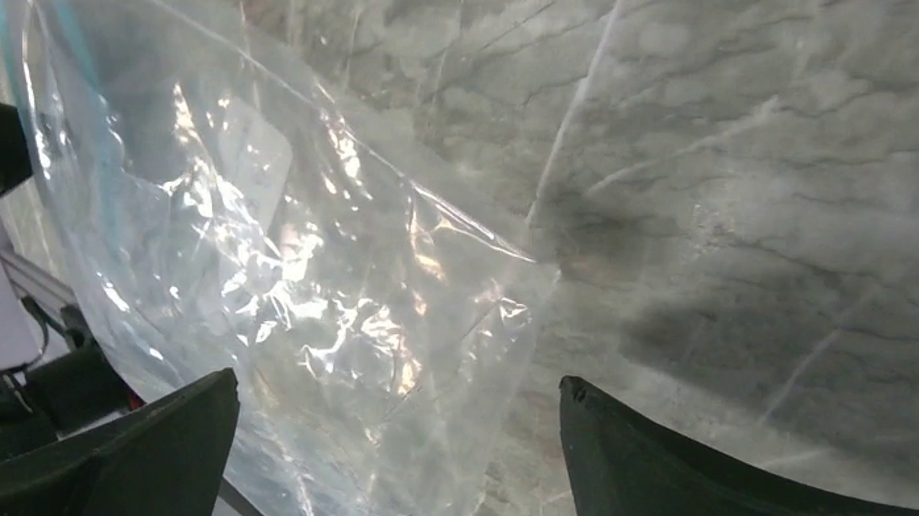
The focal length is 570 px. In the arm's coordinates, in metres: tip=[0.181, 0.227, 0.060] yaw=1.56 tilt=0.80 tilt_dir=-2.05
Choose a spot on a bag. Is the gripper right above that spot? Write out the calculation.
Bag: pixel (283, 303)
Going straight down, the gripper lands at: (507, 311)
Gap right in the image ≈ -0.121 m
Gap up in the image ≈ -0.042 m
Image right, in the arm's axes = (cos(yaw), sin(yaw)) = (cos(1.56), sin(1.56)) = (0.011, 1.000)
Image up, in the arm's axes = (-sin(yaw), cos(yaw)) = (-1.000, 0.011)
Move = gap right · image right + gap up · image up = -0.121 · (0.011, 1.000) + (-0.042) · (-1.000, 0.011) = (0.041, -0.121) m
Target = tip + move = (0.181, 0.227) + (0.041, -0.121) = (0.222, 0.106) m
Distance to move = √(0.041² + (-0.121)²) = 0.128 m
Lined up (within 0.02 m)? 0.128 ≥ 0.02, so no
